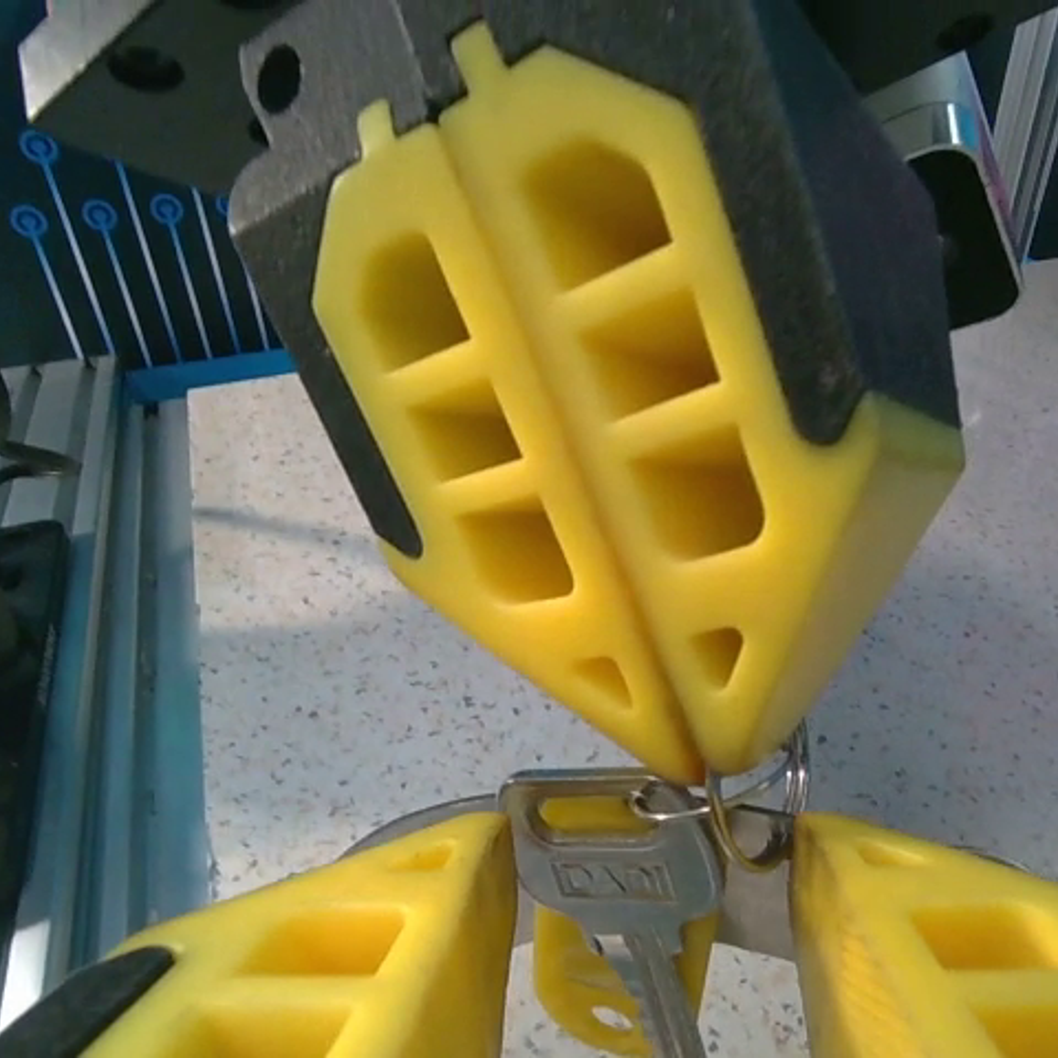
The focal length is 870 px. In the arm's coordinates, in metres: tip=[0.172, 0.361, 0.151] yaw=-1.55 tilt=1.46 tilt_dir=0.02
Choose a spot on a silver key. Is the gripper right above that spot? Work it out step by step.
Silver key: at (618, 882)
Spot straight below the gripper: (650, 858)
Offset right in the picture ≈ -0.003 m
Offset up in the picture ≈ -0.001 m
Picture right, in the arm's axes = (cos(yaw), sin(yaw)) = (cos(-1.55), sin(-1.55)) = (0.021, -1.000)
Picture up, in the arm's axes = (-sin(yaw), cos(yaw)) = (1.000, 0.021)
Move = offset right * picture right + offset up * picture up = -0.003 * (0.021, -1.000) + (-0.001) * (1.000, 0.021) = (-0.001, 0.003) m
Goal = tip + move = (0.172, 0.361) + (-0.001, 0.003) = (0.171, 0.364) m
Length of the move = sqrt((-0.001)^2 + 0.003^2) = 0.003 m
Lined up (within 0.02 m)? 0.003 < 0.02, so yes
